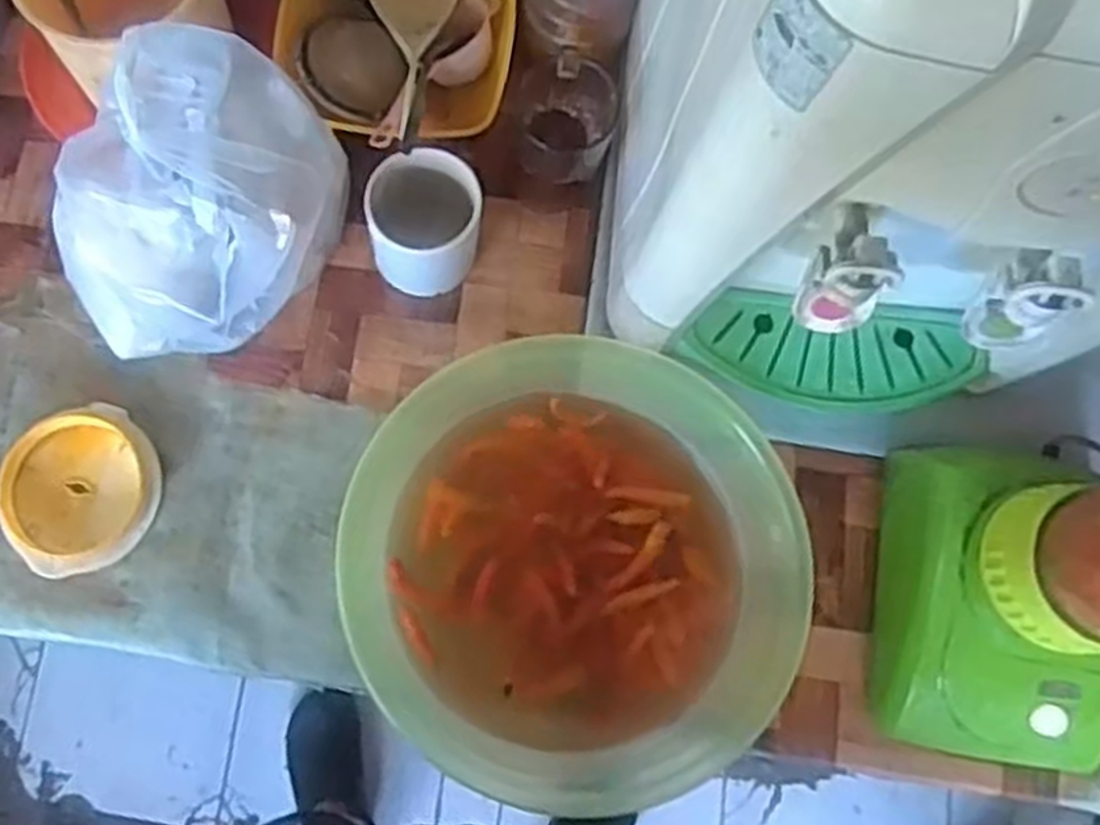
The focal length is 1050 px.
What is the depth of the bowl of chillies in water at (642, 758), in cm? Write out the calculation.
Opposite edges: (571, 335), (571, 818)
Real size ≈ 32.6 cm
Apparent size = 818 - 335 = 483 px
Distance from the camera = focal length · real size / apparent size = 1050 · 32.6 / 483 = 70.9 cm
